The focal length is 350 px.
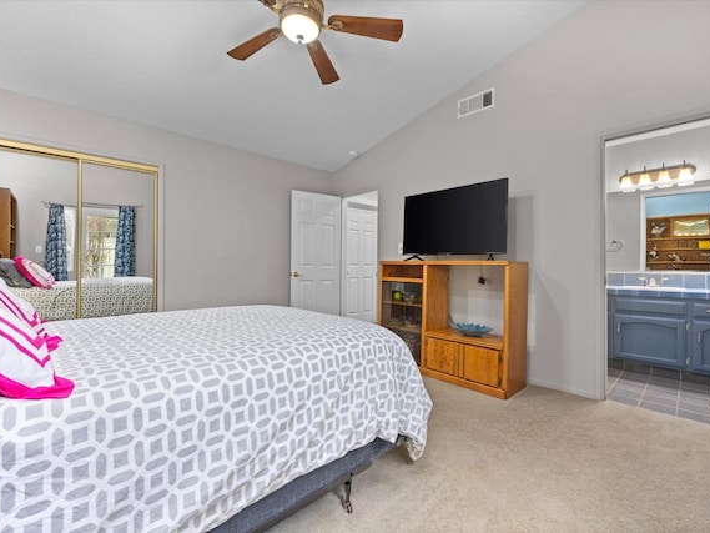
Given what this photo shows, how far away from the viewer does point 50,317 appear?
127 inches

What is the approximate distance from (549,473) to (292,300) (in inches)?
136

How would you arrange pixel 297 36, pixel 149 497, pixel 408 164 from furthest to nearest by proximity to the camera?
pixel 408 164
pixel 297 36
pixel 149 497

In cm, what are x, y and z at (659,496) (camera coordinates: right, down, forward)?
(145, 109, 163)

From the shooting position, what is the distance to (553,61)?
10.0 ft

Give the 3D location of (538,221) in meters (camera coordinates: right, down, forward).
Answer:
(1.67, -0.41, 3.15)

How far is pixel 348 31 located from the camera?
2.20 m

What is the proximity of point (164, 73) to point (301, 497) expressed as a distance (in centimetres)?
332

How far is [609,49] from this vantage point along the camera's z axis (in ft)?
9.05

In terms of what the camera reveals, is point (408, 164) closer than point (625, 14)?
No

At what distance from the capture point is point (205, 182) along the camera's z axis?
4.04 meters

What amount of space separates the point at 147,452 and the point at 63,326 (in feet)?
4.30

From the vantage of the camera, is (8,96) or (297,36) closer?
(297,36)

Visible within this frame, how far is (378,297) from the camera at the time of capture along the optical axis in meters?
4.02

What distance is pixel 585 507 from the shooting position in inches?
61.4

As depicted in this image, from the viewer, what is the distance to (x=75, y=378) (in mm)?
1050

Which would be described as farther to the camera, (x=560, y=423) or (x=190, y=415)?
(x=560, y=423)

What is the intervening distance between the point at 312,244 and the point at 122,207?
7.03 ft

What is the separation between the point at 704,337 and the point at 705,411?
2.93 ft

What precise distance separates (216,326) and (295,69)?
2.51 meters

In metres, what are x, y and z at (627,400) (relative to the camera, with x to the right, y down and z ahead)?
(2.25, 1.10, 2.83)

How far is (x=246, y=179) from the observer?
435cm

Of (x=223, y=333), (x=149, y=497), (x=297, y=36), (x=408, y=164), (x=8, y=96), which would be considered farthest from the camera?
(x=408, y=164)
